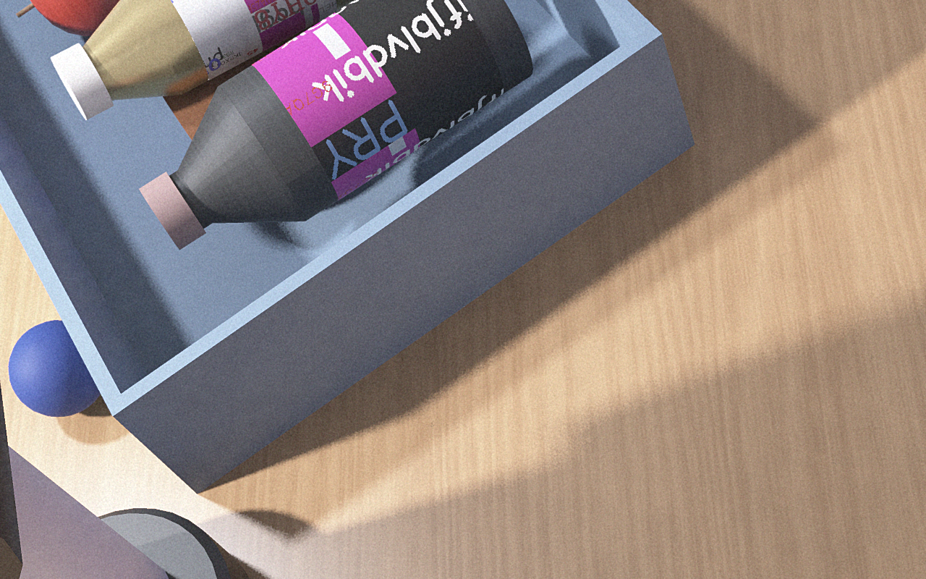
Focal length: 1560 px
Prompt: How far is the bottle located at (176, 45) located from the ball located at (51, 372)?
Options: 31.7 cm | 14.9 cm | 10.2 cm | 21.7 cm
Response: 14.9 cm

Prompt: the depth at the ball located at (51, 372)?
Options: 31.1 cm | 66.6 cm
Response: 66.6 cm

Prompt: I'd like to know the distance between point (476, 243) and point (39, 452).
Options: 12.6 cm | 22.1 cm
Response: 22.1 cm

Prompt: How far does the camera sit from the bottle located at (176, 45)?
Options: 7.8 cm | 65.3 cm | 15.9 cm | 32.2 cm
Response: 65.3 cm

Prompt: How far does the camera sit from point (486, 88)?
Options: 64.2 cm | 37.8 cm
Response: 64.2 cm

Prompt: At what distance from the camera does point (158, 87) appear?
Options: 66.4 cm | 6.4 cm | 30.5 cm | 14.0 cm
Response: 66.4 cm

